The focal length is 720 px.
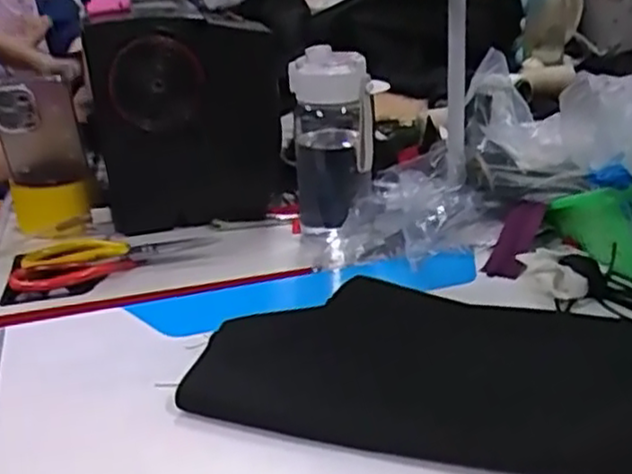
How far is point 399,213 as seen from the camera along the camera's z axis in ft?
2.171

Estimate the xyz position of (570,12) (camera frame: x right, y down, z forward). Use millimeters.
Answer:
(486, -429, 1352)

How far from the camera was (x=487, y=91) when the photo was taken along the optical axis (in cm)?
70.9

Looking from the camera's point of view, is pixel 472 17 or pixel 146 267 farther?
pixel 472 17

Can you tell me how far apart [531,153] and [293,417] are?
375 millimetres

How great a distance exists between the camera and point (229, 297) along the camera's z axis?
611mm

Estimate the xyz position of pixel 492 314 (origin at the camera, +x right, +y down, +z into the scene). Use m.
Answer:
(0.120, 0.053, 0.484)

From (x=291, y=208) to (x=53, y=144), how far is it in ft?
0.817

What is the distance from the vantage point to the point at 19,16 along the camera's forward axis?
2272 mm

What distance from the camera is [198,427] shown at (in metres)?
0.442

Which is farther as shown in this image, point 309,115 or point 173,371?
point 309,115

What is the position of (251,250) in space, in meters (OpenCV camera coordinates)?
(-0.063, 0.013, 0.704)

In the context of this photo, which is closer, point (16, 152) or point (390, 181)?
point (390, 181)

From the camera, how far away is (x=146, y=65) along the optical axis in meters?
0.641

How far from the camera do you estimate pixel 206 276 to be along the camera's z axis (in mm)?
672

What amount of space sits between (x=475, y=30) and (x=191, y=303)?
1016 mm

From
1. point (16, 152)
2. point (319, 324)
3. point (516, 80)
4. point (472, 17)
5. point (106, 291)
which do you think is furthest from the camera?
point (472, 17)

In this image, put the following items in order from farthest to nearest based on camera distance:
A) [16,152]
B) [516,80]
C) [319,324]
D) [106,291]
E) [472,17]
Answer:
1. [472,17]
2. [516,80]
3. [16,152]
4. [106,291]
5. [319,324]

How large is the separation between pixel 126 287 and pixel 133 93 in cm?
18.7

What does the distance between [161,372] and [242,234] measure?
26.0 cm

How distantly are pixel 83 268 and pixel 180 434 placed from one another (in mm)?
249

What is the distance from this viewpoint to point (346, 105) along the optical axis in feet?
2.147

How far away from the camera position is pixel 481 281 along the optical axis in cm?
60.9
